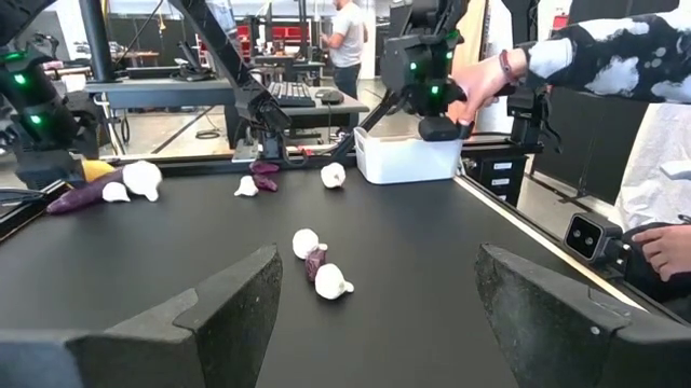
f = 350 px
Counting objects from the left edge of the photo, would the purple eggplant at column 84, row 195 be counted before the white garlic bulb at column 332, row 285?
yes
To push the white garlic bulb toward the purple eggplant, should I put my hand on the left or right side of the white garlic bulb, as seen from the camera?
right
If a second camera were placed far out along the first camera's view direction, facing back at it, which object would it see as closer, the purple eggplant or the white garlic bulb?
the purple eggplant
